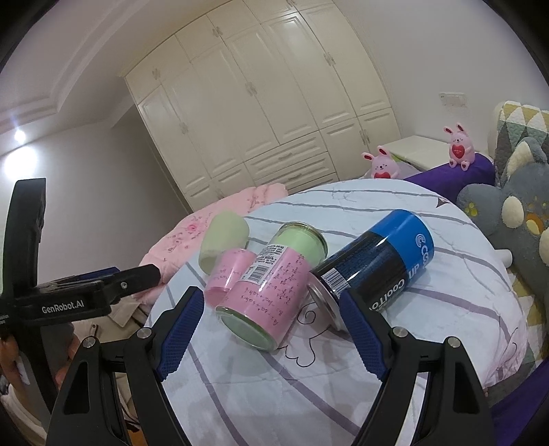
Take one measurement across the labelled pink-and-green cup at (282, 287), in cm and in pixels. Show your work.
True span ~ 6.1 cm
Edge pixels: (251, 264), (302, 302)
Span in the image = sqrt((302 - 251)**2 + (302 - 264)**2) = 64 px
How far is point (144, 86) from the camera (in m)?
1.591
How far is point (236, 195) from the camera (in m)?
1.628
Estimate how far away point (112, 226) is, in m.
2.159
